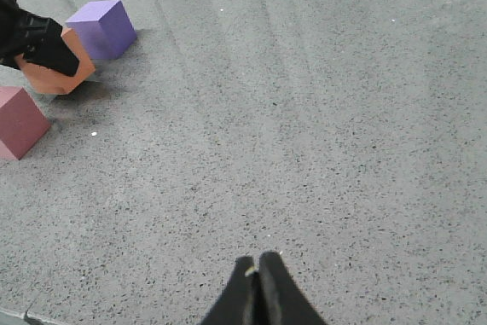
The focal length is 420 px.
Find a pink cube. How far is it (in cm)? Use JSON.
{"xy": [17, 124], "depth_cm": 47.5}
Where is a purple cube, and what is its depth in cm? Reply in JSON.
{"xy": [102, 26], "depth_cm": 57.7}
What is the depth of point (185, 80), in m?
0.53
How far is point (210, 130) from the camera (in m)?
0.45
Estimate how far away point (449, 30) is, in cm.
47.6
